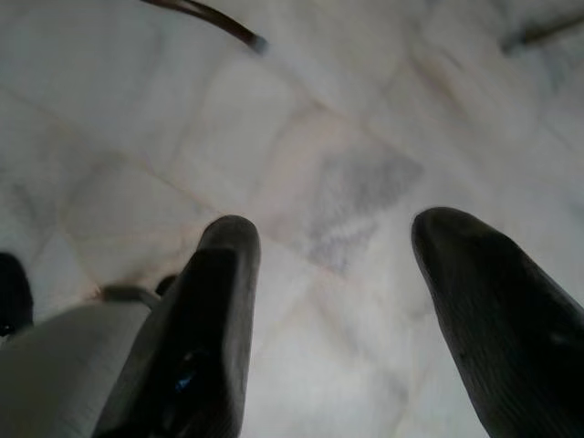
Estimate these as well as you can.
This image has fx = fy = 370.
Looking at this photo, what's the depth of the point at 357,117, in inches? 26 in
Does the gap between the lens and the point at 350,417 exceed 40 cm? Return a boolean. true
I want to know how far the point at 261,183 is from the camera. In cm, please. 63 cm
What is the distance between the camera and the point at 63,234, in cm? 59 cm
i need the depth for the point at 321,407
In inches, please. 25 in
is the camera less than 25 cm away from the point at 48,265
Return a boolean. false
